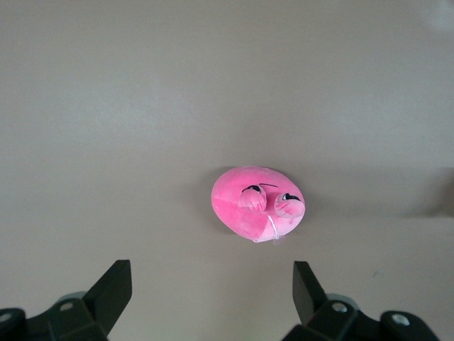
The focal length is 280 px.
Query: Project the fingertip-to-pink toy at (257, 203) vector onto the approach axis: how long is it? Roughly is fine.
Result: 11 inches.
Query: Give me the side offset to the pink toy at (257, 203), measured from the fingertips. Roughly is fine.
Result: Right: 2 inches.
